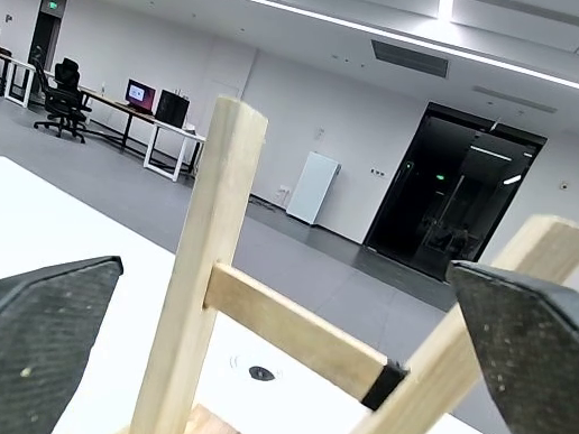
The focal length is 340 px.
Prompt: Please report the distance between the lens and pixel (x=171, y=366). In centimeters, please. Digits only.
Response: 18.3

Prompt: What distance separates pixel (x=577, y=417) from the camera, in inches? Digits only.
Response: 2.0

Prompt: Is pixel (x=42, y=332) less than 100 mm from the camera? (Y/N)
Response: Y

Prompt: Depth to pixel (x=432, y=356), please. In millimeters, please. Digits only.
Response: 148

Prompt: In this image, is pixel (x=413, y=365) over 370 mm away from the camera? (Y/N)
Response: N

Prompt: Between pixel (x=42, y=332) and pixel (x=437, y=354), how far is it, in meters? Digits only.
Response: 0.145

